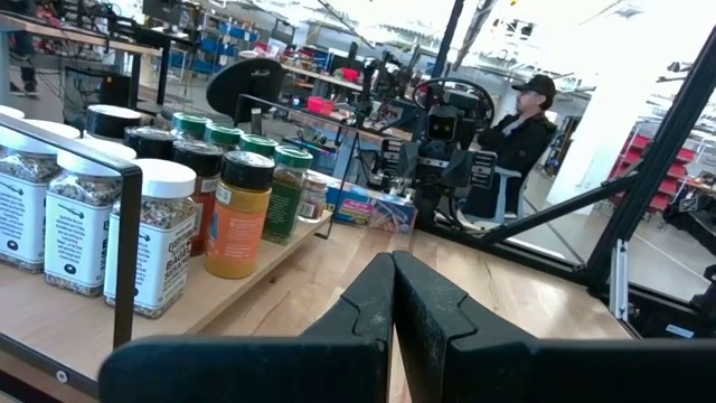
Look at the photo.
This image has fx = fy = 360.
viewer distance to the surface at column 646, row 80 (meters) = 3.352
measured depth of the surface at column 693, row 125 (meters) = 0.561
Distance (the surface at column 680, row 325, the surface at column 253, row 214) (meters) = 0.781
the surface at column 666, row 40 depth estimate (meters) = 3.308
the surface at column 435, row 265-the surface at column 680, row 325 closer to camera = surface at column 435, row 265
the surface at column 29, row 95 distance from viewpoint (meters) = 3.152
